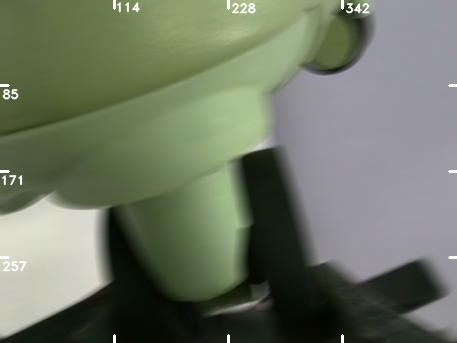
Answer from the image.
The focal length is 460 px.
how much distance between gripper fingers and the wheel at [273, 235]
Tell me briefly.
4.5 cm in a straight line.
